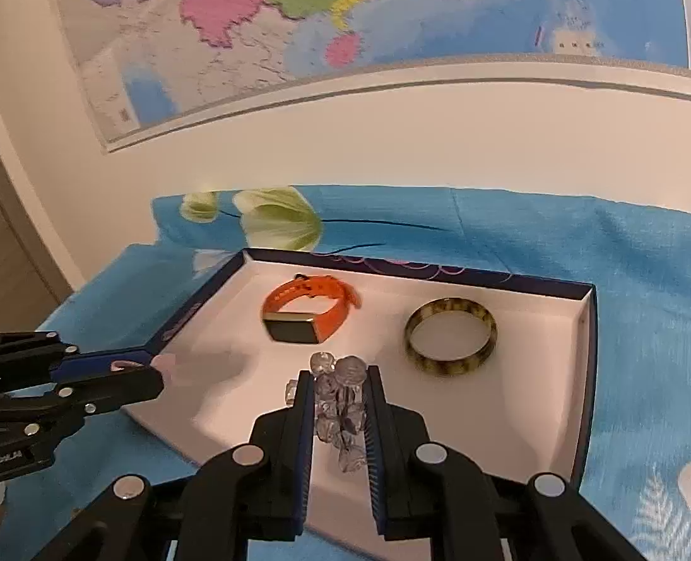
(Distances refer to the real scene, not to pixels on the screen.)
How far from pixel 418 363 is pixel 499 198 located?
0.155 m

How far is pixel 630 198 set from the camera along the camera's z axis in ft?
0.781

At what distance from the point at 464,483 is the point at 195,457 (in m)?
0.203

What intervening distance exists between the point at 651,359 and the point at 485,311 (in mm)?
119

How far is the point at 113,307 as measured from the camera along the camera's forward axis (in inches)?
15.41

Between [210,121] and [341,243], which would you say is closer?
[341,243]

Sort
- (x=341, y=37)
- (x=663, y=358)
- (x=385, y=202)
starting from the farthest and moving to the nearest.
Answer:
1. (x=385, y=202)
2. (x=341, y=37)
3. (x=663, y=358)

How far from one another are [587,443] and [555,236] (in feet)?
0.586

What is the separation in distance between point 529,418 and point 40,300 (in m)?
1.425

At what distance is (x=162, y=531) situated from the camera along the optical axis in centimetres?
6.2

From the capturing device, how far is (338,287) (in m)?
0.291

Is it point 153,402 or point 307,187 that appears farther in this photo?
point 307,187

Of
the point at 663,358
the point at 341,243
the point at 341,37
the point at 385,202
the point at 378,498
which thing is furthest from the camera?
the point at 341,243

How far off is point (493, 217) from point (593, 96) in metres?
0.129

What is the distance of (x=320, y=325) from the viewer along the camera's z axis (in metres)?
0.263

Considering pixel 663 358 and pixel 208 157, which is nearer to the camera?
pixel 663 358

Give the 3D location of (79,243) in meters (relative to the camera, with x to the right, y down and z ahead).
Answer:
(-0.791, -0.114, 0.952)

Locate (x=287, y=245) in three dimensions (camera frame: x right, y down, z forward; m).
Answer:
(-0.065, -0.039, 0.431)

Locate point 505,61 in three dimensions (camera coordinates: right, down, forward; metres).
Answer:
(0.117, -0.159, 0.232)

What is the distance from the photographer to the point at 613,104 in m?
0.207

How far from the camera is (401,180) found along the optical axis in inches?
13.49

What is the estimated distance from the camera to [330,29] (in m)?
0.277

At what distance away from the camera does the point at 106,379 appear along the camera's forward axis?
0.149 m
